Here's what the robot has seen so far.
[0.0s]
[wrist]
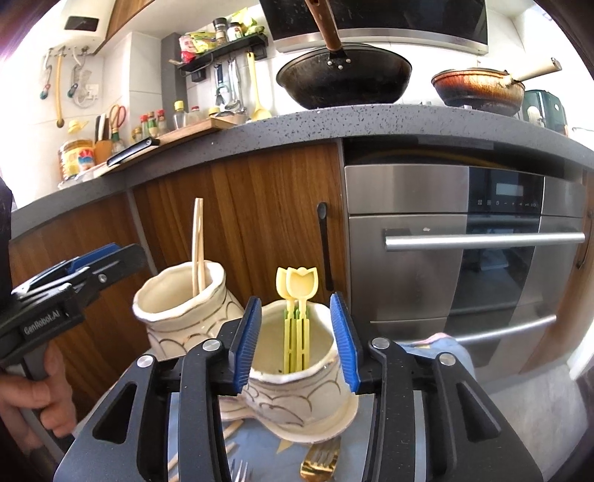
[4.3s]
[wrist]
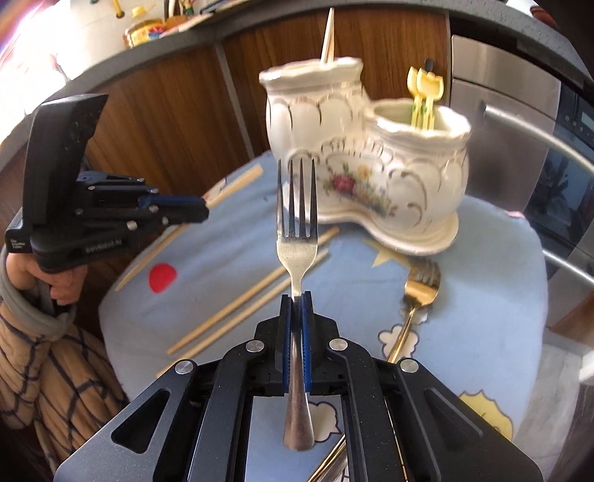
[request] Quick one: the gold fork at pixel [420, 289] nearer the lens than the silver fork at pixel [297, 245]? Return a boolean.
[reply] false
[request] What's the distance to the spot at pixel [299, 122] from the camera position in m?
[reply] 0.152 meters
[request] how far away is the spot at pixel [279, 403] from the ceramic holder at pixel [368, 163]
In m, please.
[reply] 0.184 meters
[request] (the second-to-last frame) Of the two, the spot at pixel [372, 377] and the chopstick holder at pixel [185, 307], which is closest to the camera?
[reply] the spot at pixel [372, 377]
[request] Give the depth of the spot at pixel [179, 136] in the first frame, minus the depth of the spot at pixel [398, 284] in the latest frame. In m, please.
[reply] 0.106 meters
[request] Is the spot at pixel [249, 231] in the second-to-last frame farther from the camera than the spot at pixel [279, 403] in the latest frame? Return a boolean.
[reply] true
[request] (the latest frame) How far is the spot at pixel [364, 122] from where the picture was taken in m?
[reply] 0.145 meters
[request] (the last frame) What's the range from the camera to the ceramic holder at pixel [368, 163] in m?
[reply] 0.154 meters
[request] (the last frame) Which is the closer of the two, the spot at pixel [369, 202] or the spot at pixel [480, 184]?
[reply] the spot at pixel [369, 202]
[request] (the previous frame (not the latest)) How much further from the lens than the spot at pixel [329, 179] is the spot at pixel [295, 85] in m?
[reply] 0.118 meters
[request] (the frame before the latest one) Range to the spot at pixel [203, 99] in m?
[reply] 0.824 meters
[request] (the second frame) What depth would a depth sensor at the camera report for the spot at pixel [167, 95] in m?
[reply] 0.332 meters
